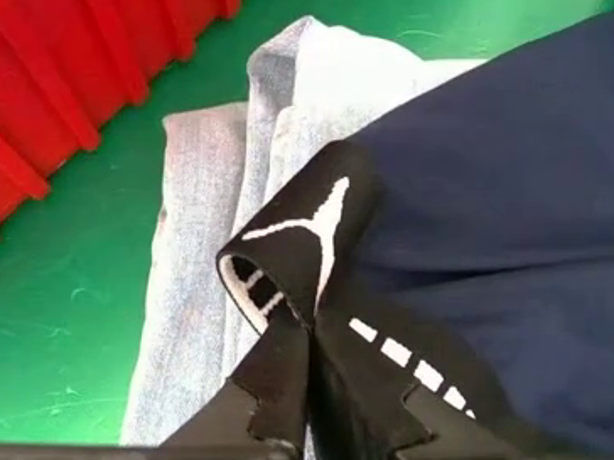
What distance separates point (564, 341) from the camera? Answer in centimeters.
18.3 cm
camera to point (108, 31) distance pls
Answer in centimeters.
20.2 cm
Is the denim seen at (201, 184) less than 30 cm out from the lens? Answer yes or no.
Yes
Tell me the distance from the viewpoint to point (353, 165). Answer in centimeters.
14.2 cm
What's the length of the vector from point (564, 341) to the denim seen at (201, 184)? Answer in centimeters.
12.9 cm
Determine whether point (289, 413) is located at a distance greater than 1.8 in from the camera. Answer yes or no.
Yes
